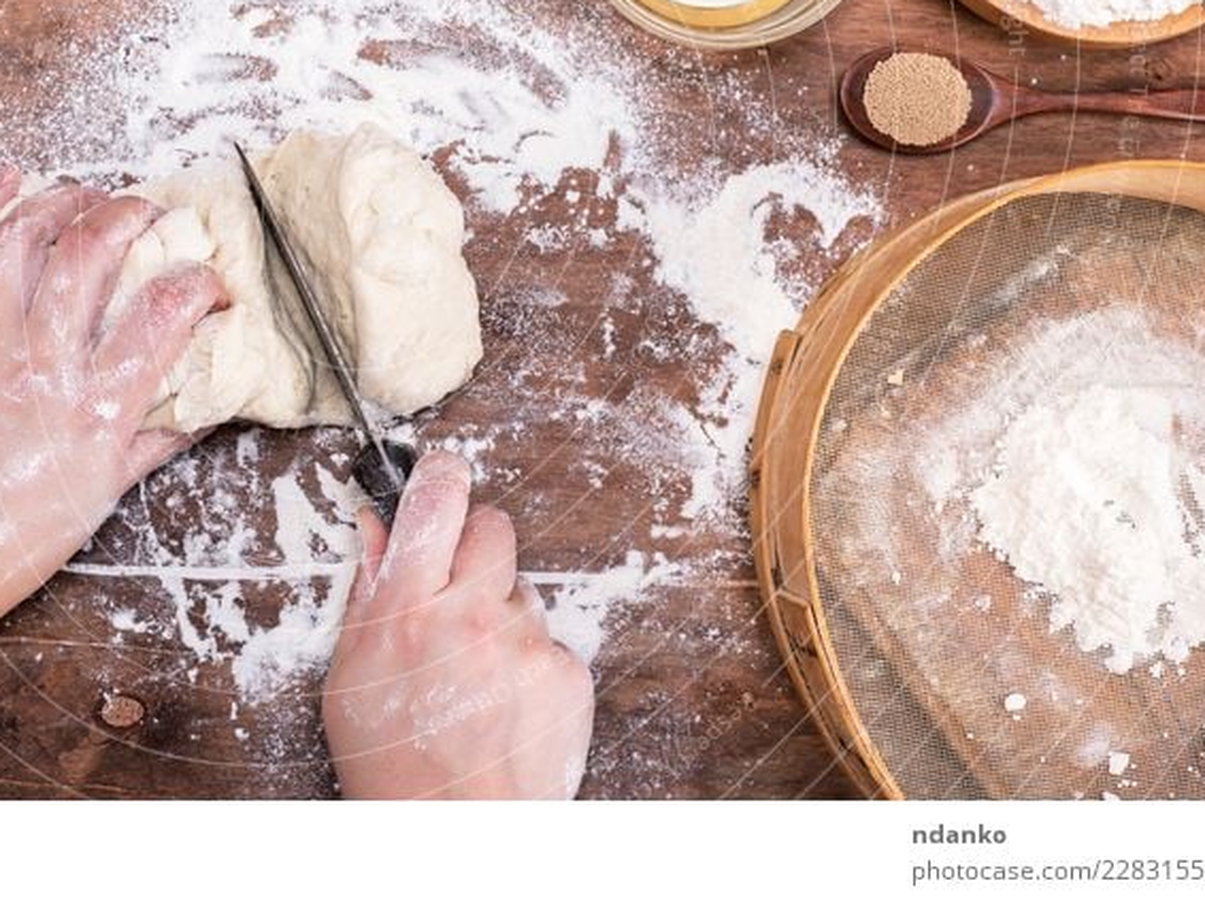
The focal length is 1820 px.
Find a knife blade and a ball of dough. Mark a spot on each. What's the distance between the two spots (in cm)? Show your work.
Knife blade: pixel (377, 448), depth ~ 79.4 cm
Ball of dough: pixel (260, 331), depth ~ 78.0 cm
Difference in the image plane ~ 7.2 cm
Depth difference = 79.4 - 78.0 = 1.4 cm
Distance = sqrt(difference in the image plane**2 + depth difference**2) = sqrt(7.2**2 + 1.4**2) = 7.3 cm
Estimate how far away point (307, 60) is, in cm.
82.3
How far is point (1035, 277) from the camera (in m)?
0.799
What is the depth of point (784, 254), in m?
0.814
